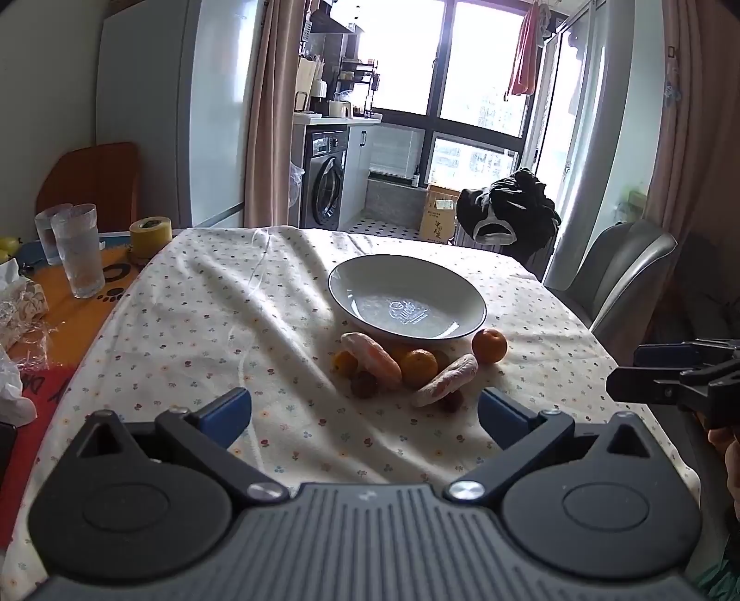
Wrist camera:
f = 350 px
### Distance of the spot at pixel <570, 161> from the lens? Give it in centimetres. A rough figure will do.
139

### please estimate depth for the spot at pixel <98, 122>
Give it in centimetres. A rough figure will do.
85

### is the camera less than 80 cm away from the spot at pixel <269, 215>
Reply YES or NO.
NO

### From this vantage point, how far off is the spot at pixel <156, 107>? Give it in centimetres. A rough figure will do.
80

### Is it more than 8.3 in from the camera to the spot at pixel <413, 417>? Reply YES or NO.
YES

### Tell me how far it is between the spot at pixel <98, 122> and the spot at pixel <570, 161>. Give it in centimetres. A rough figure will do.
211

